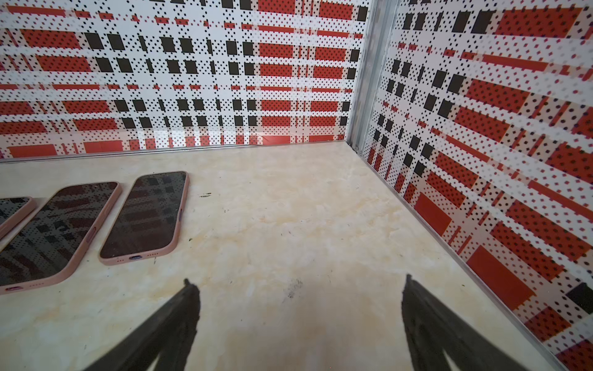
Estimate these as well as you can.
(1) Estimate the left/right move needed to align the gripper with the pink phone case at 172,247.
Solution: 14.4 centimetres to the left.
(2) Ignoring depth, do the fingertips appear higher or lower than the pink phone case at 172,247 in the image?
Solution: Lower.
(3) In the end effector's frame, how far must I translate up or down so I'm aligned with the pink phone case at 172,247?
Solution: 8.2 centimetres down.
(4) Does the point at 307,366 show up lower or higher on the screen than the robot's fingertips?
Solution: Lower.
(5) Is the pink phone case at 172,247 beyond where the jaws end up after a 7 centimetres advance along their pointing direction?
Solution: Yes.
